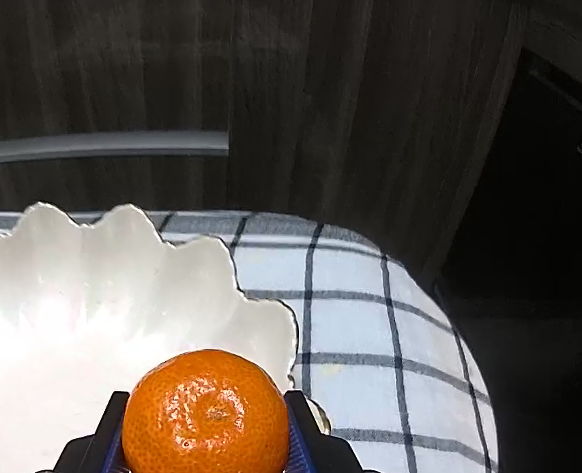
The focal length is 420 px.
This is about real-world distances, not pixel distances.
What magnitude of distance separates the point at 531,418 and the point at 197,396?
22.08 inches

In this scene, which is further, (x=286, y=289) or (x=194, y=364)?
(x=286, y=289)

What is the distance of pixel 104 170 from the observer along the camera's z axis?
0.594m

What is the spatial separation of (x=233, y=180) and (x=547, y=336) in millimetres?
515

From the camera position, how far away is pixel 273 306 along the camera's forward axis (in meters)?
0.208

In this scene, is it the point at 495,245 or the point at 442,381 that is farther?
the point at 495,245

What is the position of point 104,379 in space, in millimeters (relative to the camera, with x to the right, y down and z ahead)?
(-111, 86, 225)

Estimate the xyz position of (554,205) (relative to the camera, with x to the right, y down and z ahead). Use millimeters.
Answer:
(342, -50, 463)

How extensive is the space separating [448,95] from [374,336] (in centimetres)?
45.3

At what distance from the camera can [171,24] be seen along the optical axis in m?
0.479

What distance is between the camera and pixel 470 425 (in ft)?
0.781

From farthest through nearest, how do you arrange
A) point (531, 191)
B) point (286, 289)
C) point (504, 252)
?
point (504, 252)
point (531, 191)
point (286, 289)

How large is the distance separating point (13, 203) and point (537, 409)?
86.9cm

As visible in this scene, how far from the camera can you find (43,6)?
42.1 cm

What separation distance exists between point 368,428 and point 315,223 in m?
0.180

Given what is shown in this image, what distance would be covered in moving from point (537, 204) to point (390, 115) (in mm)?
247

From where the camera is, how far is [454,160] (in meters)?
0.659

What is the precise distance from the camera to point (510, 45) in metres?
0.515

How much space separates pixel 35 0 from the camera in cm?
41.3

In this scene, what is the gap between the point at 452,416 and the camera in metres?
0.240

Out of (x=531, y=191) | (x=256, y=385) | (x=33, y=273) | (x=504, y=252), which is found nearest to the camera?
(x=256, y=385)

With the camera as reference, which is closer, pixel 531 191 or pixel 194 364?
pixel 194 364

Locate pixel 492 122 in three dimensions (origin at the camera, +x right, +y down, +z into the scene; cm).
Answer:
(31.9, -18.1, 58.7)
